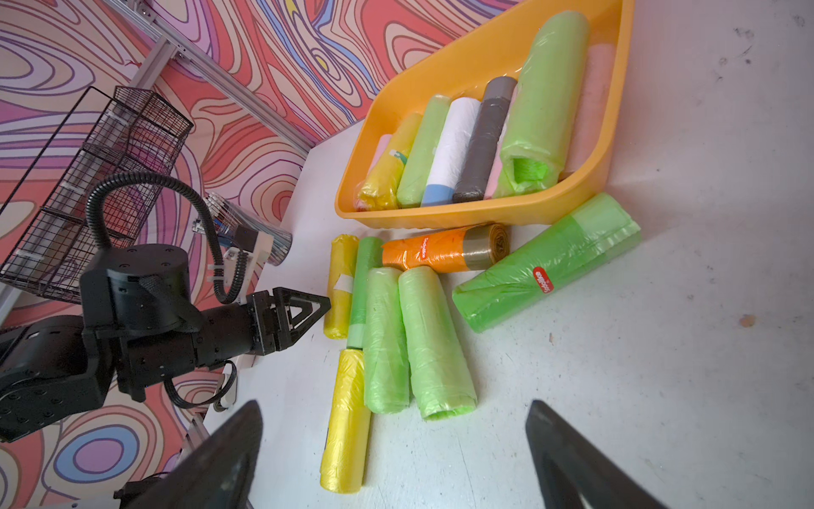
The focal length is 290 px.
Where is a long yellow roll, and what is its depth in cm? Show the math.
Position in the image: (349, 425)
Opposite edges: (329, 419), (369, 424)
Size in pixels = √((369 − 329)² + (424 − 419)²) = 40 px
Actual size ≈ 4.5 cm
Depth = focal length × actual size / size in pixels = 290 × 4.5 / 40 = 32.6 cm
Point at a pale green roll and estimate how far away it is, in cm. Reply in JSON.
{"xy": [419, 163], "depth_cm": 38.6}
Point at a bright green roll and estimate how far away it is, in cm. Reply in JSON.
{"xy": [595, 234], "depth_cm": 21.6}
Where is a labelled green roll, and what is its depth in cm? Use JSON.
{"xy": [386, 340], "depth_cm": 30.7}
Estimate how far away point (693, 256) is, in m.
0.20
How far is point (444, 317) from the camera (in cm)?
28.8
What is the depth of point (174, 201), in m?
0.66
